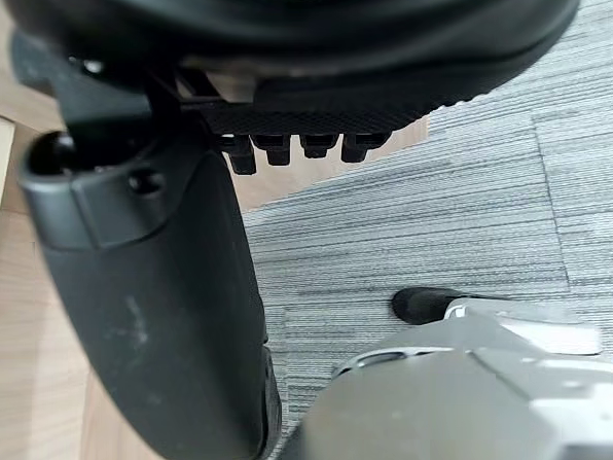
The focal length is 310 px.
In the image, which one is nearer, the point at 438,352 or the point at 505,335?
the point at 438,352

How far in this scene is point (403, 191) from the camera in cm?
62.4

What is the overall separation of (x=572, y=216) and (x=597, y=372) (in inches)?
21.07

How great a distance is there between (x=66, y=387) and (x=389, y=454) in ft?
2.508

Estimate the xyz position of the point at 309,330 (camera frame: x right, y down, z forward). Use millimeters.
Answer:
(5, 207, 639)

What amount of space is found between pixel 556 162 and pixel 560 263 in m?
0.175

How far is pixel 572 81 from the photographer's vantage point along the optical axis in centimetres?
55.1

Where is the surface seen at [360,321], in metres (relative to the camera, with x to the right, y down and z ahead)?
(0.105, 0.178, 0.606)

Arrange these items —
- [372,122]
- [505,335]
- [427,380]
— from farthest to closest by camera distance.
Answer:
[505,335], [427,380], [372,122]

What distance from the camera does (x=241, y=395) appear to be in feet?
0.254

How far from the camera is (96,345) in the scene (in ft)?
0.199

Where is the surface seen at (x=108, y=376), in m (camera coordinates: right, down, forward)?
(-0.041, 0.030, 0.065)

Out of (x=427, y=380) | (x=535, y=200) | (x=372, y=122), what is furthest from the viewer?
(x=535, y=200)

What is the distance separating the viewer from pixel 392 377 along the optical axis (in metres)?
0.105

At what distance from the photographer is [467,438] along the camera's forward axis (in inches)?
3.09

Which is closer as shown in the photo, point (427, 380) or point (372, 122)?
point (372, 122)

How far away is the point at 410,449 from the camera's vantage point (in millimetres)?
79

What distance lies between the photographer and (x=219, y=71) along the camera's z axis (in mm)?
50

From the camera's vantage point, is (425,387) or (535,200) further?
(535,200)

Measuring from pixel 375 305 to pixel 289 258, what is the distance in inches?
8.22

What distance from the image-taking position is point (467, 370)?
102mm

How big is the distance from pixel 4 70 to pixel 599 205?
79.6 centimetres

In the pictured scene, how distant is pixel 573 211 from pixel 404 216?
0.871 ft
